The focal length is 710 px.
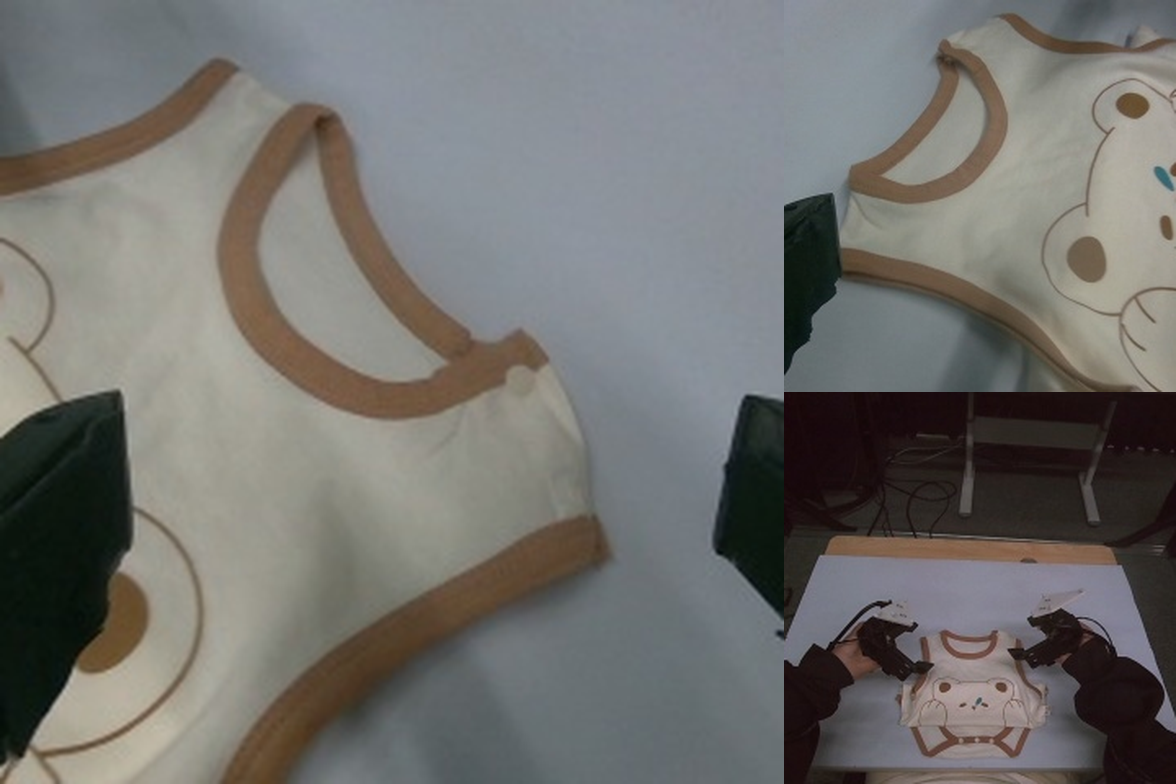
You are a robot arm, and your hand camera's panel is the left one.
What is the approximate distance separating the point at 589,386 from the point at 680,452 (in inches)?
1.20

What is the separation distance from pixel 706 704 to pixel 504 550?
58 mm

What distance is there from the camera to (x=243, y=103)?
0.858ft

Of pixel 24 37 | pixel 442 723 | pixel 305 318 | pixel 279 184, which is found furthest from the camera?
pixel 24 37

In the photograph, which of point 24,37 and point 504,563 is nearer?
point 504,563

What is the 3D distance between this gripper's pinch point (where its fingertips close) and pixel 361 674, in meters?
0.08

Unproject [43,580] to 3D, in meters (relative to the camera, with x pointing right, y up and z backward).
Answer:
(-0.035, -0.019, -0.070)

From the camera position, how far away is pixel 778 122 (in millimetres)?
260

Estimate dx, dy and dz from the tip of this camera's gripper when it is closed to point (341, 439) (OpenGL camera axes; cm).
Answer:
(-1.7, -0.7, -8.7)

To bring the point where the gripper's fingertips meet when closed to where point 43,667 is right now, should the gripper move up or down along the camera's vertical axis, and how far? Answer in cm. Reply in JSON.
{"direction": "down", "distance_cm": 2.2}

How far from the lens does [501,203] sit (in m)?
0.24

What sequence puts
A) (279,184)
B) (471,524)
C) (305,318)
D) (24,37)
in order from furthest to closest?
(24,37), (279,184), (305,318), (471,524)

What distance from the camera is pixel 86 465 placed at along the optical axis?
3.14 inches

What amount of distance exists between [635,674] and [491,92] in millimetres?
203

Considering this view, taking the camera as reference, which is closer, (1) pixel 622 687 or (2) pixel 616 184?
(1) pixel 622 687

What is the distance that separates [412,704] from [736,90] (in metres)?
0.24

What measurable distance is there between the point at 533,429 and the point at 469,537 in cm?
3.7

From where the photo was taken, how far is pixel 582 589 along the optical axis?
0.601 ft

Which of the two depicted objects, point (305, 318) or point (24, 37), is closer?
point (305, 318)

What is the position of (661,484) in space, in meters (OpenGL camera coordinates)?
(0.073, -0.025, -0.197)

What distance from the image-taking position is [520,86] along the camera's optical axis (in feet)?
0.88

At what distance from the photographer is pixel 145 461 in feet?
0.64

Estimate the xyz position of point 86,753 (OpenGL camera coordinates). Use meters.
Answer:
(-0.071, -0.084, -0.161)

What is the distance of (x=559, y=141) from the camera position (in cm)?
25.5

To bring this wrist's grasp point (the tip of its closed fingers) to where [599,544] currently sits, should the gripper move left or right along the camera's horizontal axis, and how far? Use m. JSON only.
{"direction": "right", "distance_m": 0.051}

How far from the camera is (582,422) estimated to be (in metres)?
0.20

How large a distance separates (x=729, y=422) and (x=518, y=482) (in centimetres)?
6.4
